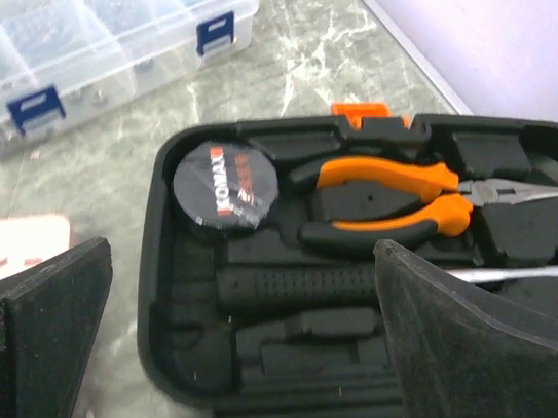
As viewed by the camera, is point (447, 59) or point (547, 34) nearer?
point (547, 34)

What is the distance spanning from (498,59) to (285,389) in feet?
0.91

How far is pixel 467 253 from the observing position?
23.6cm

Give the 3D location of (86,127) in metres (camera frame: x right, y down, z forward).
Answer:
(-0.120, -0.051, 0.270)

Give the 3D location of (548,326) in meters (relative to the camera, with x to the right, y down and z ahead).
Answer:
(0.048, 0.021, 0.081)

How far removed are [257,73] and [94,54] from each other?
4.37 inches

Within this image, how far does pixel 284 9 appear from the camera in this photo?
35.2 cm

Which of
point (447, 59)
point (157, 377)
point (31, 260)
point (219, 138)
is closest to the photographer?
point (157, 377)

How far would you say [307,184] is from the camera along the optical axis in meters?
0.24

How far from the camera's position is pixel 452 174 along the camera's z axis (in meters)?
0.25

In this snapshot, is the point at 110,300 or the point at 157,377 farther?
the point at 110,300

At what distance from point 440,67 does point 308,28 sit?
11.7 cm

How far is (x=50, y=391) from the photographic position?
10.6cm

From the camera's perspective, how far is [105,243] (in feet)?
0.46

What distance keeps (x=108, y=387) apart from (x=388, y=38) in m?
0.30

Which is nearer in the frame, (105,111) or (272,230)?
(272,230)

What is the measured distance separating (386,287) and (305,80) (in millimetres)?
209

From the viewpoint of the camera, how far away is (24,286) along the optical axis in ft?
0.32

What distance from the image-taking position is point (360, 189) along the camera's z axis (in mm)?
241

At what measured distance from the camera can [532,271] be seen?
0.22 m

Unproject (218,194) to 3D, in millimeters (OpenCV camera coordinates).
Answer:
(-30, -7, 220)

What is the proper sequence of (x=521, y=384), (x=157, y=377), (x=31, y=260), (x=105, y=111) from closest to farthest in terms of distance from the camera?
(x=521, y=384)
(x=157, y=377)
(x=31, y=260)
(x=105, y=111)

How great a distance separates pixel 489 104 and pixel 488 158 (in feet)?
0.35
